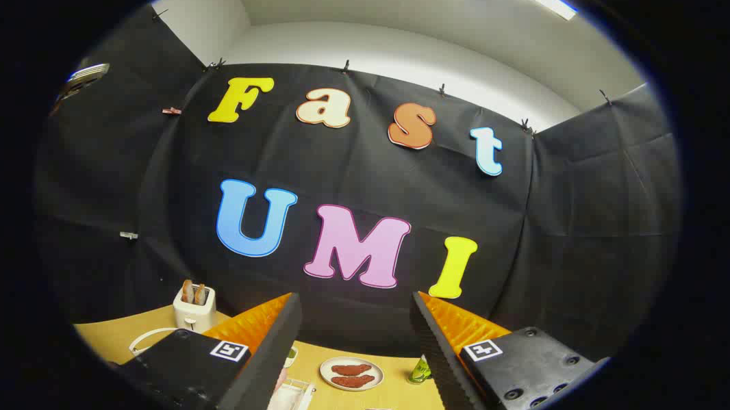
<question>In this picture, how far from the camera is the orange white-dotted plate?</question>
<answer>This photo doesn't show any orange white-dotted plate.</answer>
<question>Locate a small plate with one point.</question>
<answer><351, 372></answer>
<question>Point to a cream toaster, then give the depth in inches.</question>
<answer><193, 306>, 17.5 in</answer>
